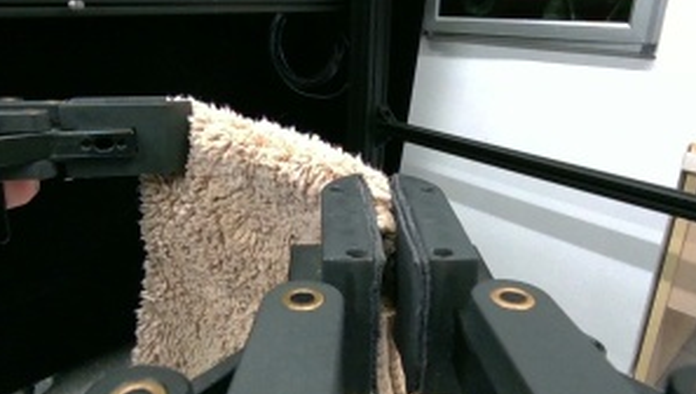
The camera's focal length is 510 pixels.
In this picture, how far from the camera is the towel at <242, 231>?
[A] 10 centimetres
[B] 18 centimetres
B

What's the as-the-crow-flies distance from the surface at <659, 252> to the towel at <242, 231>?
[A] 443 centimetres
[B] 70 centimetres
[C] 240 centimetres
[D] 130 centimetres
D

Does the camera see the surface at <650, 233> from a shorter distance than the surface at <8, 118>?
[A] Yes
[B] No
B

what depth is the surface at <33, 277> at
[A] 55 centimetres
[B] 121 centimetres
B

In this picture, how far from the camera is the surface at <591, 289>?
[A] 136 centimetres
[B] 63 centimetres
A

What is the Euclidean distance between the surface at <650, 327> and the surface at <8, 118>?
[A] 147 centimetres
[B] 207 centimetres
A

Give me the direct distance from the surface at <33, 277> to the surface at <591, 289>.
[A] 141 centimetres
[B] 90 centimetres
A

